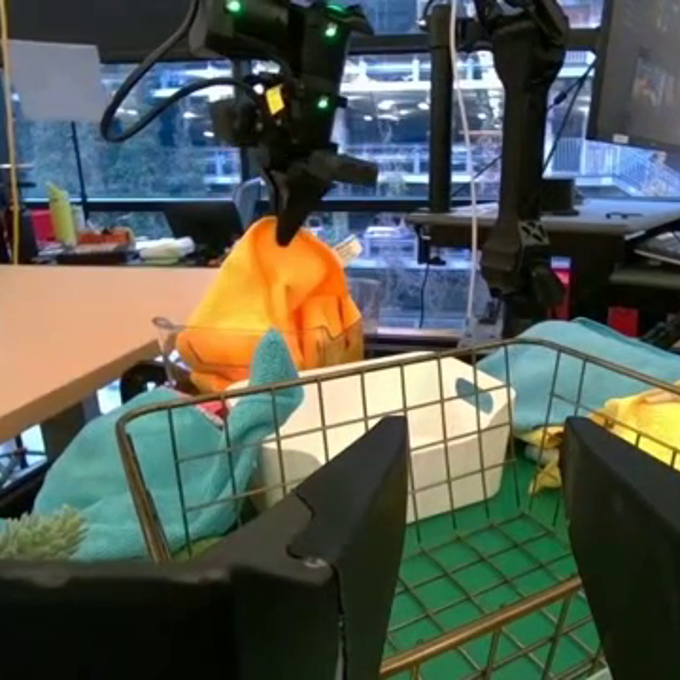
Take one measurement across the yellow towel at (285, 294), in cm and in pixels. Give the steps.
Real span ≈ 15.7 cm
Opposite edges: (191, 315), (346, 281)
Span in pixels = √((346 - 191)² + (315 - 281)²) = 159 px
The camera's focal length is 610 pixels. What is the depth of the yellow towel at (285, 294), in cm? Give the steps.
Depth = focal length · real span / span in pixels = 610 · 15.7 / 159 = 60.2 cm
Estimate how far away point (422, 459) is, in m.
0.41
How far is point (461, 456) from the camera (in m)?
0.43
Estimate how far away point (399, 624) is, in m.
0.34
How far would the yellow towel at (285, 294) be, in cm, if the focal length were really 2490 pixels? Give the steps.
Depth = focal length · real span / span in pixels = 2490 · 15.7 / 159 = 245.9 cm
